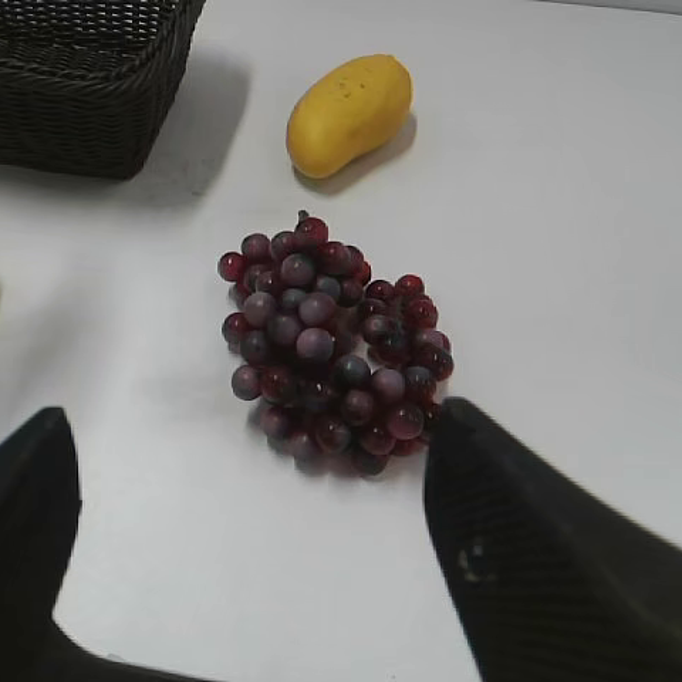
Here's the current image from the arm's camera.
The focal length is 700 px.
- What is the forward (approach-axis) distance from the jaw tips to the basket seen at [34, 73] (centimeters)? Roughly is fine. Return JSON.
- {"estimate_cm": 31}
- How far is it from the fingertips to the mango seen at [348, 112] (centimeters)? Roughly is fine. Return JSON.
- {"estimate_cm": 34}
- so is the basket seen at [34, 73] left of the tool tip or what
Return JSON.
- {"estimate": true}
